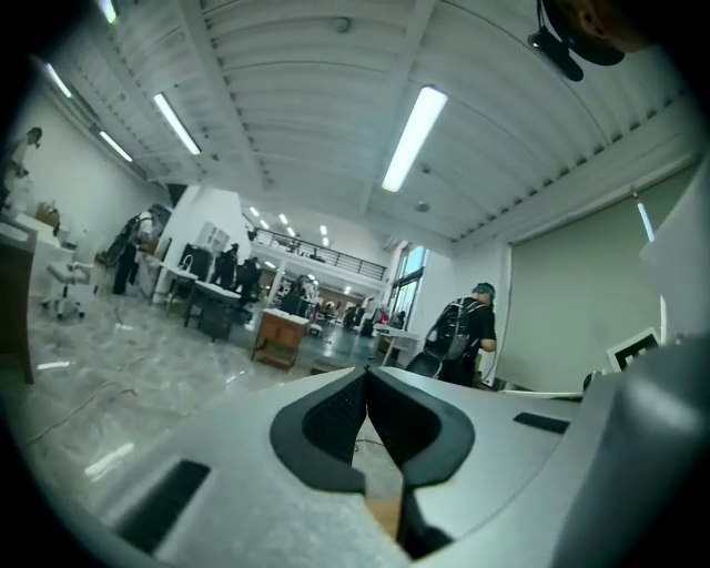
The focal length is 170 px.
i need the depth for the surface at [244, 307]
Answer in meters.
3.27
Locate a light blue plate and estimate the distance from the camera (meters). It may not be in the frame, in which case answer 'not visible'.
not visible
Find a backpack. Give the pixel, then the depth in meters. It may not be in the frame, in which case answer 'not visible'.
[465, 333], 1.13 meters
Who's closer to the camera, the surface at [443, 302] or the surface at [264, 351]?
surface at [264, 351]
